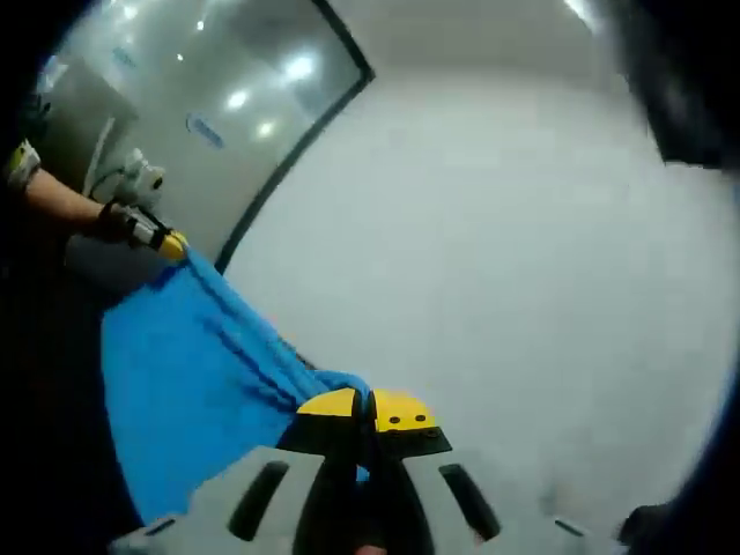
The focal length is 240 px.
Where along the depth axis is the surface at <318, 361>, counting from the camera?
25.8 inches.
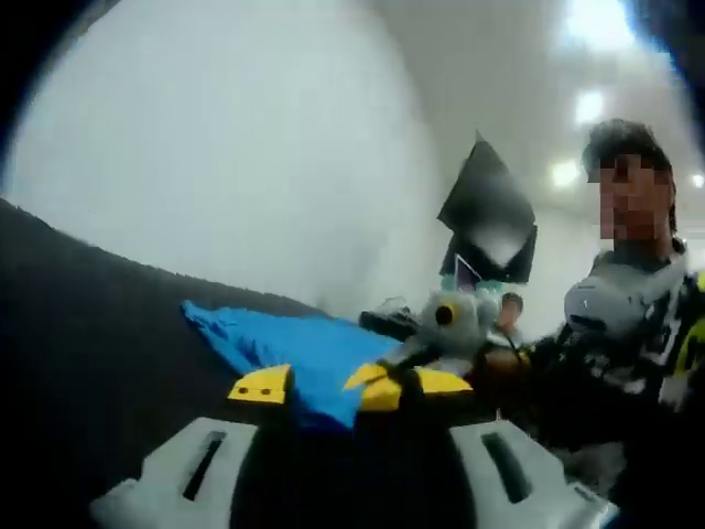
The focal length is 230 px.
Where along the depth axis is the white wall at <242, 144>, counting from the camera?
22.1 inches.
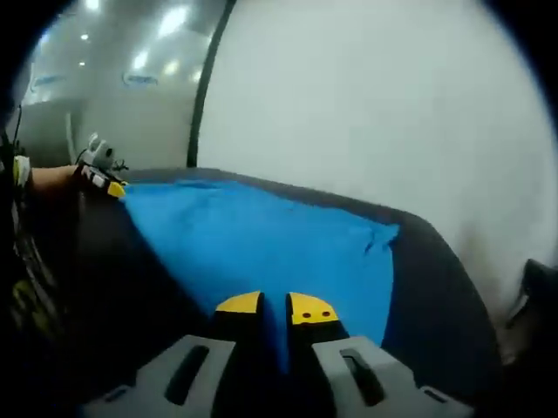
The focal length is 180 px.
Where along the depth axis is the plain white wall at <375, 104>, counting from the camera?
19.9 inches.
